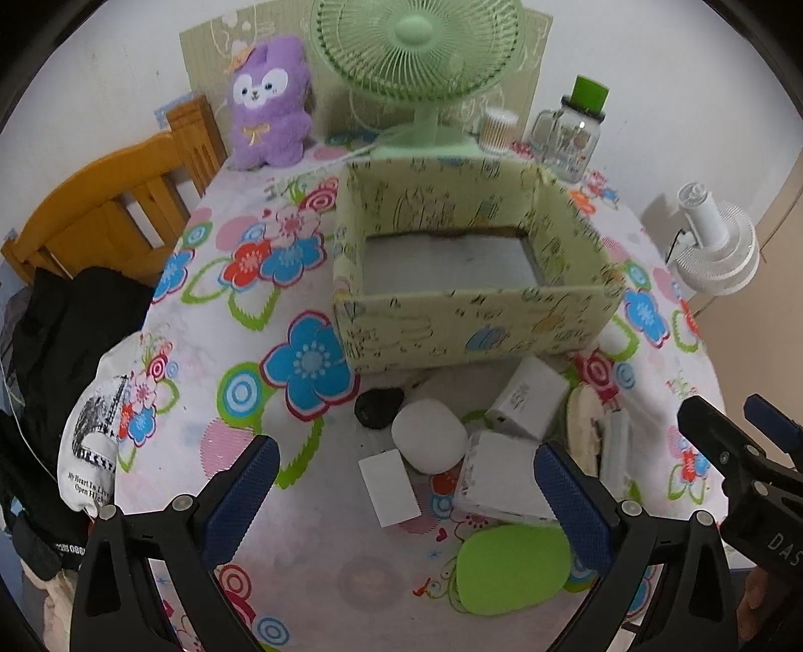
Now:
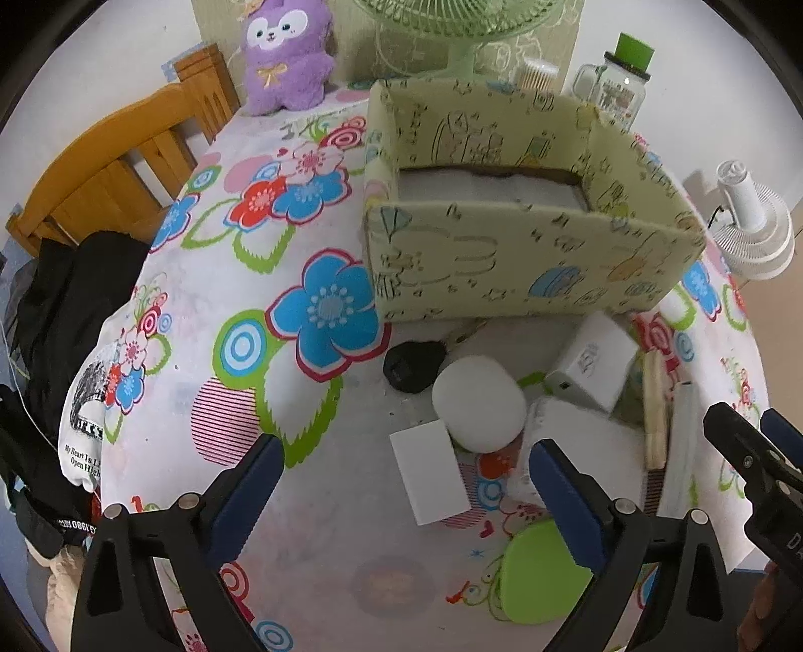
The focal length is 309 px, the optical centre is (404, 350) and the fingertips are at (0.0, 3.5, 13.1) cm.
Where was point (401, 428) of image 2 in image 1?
[367, 456]
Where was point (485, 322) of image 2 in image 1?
[435, 371]
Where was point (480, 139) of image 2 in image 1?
[435, 208]
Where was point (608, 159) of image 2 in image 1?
[549, 216]
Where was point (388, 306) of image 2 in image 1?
[356, 363]
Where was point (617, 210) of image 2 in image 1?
[553, 265]
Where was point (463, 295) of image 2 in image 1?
[413, 354]
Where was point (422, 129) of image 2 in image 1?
[385, 203]
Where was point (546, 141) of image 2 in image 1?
[494, 204]
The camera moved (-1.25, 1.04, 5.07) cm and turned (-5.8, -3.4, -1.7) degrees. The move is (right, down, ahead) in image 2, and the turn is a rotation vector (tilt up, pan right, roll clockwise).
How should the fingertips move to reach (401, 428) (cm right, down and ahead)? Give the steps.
Same point in image 1: (367, 456)
Lens distortion: too large to triangulate
Estimated depth: about 17.0 cm
Right of the camera = (x - centre x) * depth / focal length = (401 - 404) * 17.0 / 309 = -0.2 cm
Down from the camera = (y - centre y) * depth / focal length = (428 - 350) * 17.0 / 309 = 4.3 cm
Offset = (right, down, depth) - fingertips = (-0.2, 4.3, 17.0) - (0.0, 3.5, 13.1) = (-0.2, 0.8, 3.9) cm
If I closed now, would that point be between the fingertips? no
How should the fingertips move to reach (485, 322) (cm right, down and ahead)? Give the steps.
Same point in image 1: (435, 371)
Lens distortion: small
Corrected for the turn = (435, 371) rotated by (5.8, 3.4, 1.7) degrees = (453, 341)
Shift in x = 453 - 485 = -32 px
Pixels from centre = 453 - 404 = 49 px
Depth = (focal length * move right - pixels from centre * move ahead) / shift = (309 * (-1.25) - 49 * 5.07) / (-32) = (-386.25 - 248.43) / (-32) = -634.68 / (-32) = 19.8 cm
Right of the camera = (x - centre x) * depth / focal length = (485 - 404) * 19.8 / 309 = 5.2 cm
Down from the camera = (y - centre y) * depth / focal length = (322 - 350) * 19.8 / 309 = -1.8 cm
Offset = (right, down, depth) - fingertips = (5.2, -1.8, 19.8) - (0.0, 3.5, 13.1) = (5.2, -5.3, 6.7) cm
If I closed now, would that point be between the fingertips? no
